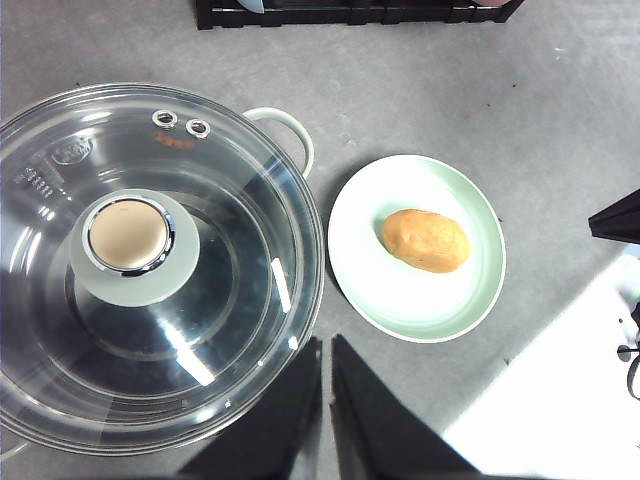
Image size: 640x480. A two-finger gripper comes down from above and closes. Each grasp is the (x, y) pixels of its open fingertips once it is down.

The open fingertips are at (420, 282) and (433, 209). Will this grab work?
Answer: Yes

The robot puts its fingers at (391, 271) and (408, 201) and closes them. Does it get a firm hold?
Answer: Yes

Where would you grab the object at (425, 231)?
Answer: [[416, 278], [427, 209]]

